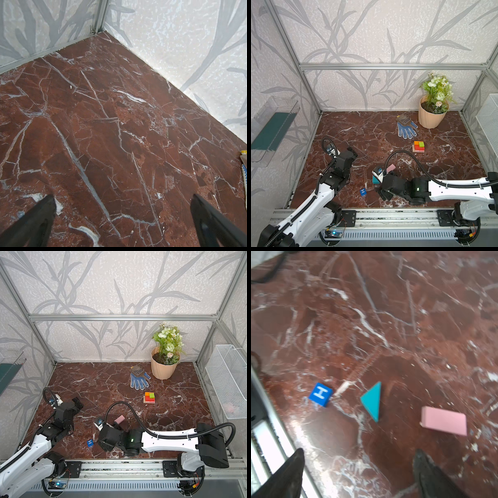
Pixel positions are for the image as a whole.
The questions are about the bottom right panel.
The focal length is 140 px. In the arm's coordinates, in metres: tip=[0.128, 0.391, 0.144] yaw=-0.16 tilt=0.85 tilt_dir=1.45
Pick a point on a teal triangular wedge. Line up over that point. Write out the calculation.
Teal triangular wedge: at (371, 400)
Where the gripper would land: (360, 443)
Offset right in the picture ≈ 0.020 m
Offset up in the picture ≈ 0.057 m
Picture right, in the arm's axes = (cos(yaw), sin(yaw)) = (cos(-0.16), sin(-0.16)) = (0.987, -0.159)
Picture up, in the arm's axes = (-sin(yaw), cos(yaw)) = (0.159, 0.987)
Move = offset right × picture right + offset up × picture up = 0.020 × (0.987, -0.159) + 0.057 × (0.159, 0.987) = (0.029, 0.053) m
Goal = tip + move = (0.128, 0.391) + (0.029, 0.053) = (0.157, 0.444) m
Distance to move = √(0.029² + 0.053²) = 0.060 m
Lined up already (within 0.02 m)? 0.060 ≥ 0.02, so no
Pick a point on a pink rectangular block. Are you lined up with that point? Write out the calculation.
Pink rectangular block: at (443, 420)
Where the gripper would land: (360, 443)
Offset right in the picture ≈ 0.131 m
Offset up in the picture ≈ 0.030 m
Picture right, in the arm's axes = (cos(yaw), sin(yaw)) = (cos(-0.16), sin(-0.16)) = (0.987, -0.159)
Picture up, in the arm's axes = (-sin(yaw), cos(yaw)) = (0.159, 0.987)
Move = offset right × picture right + offset up × picture up = 0.131 × (0.987, -0.159) + 0.030 × (0.159, 0.987) = (0.134, 0.009) m
Goal = tip + move = (0.128, 0.391) + (0.134, 0.009) = (0.262, 0.400) m
Distance to move = √(0.134² + 0.009²) = 0.134 m
Lined up (within 0.02 m)? 0.134 ≥ 0.02, so no
